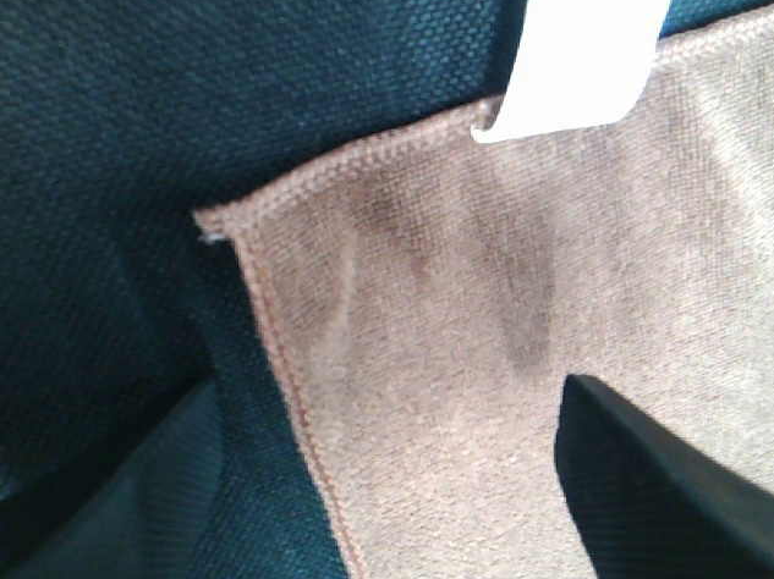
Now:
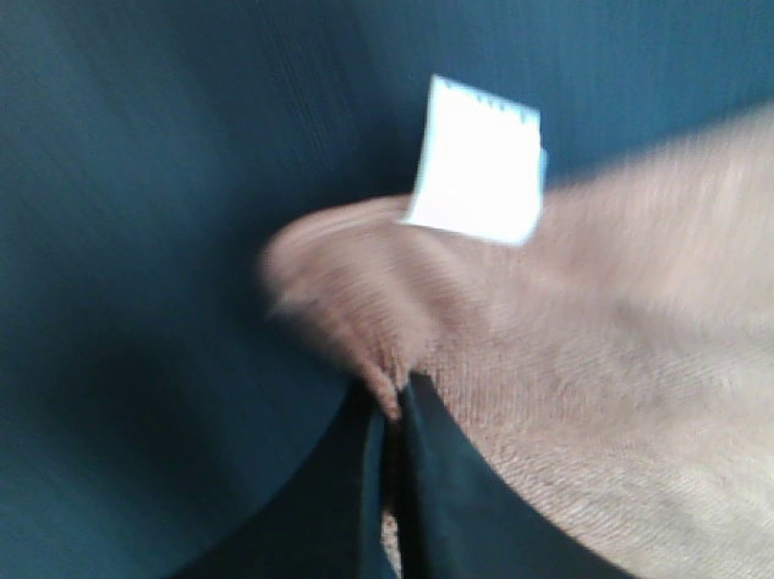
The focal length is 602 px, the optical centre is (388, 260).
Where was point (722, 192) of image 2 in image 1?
out of view
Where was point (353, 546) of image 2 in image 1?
on the gripper
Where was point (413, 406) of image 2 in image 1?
on the gripper
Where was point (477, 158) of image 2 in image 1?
out of view
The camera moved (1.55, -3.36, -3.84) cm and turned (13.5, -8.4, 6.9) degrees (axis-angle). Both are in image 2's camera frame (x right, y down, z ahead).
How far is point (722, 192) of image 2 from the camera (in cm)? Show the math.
Match in image 1: out of view, so can't triangulate
Depth by eye ≈ 15.9 cm
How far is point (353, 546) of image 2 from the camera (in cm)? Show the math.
Match in image 1: it moves with the camera, so can't triangulate
Depth by eye ≈ 6.4 cm
